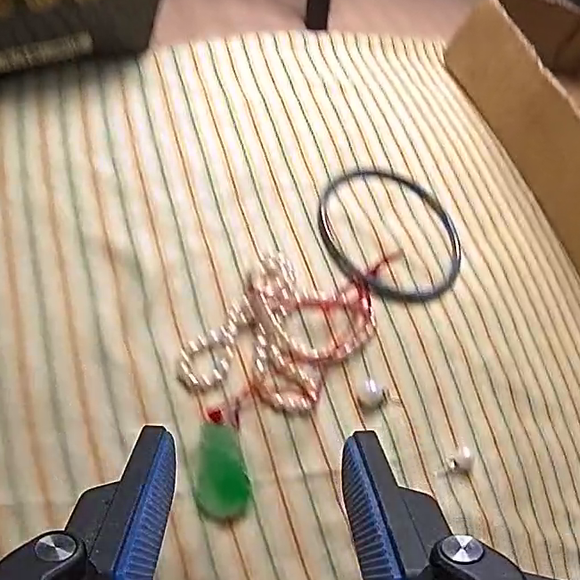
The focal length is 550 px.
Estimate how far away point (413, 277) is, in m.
0.225
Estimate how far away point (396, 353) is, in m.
0.207
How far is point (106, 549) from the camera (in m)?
0.078
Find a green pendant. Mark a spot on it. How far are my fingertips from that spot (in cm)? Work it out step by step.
Where the fingertips would meet: pixel (253, 449), depth: about 13.1 cm
Green pendant: pixel (220, 472), depth: about 16.9 cm
Ahead = object depth - fingertip depth = 16.9 - 13.1 = 3.8 cm
Right of the fingertips: about -1.0 cm
Down from the fingertips: about 1.8 cm
Straight-line distance = sqrt(ahead^2 + right^2 + down^2) = sqrt(3.8^2 + (-1.0)^2 + 1.8^2) = 4.3 cm
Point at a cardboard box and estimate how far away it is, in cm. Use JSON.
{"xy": [547, 74], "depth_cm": 23.1}
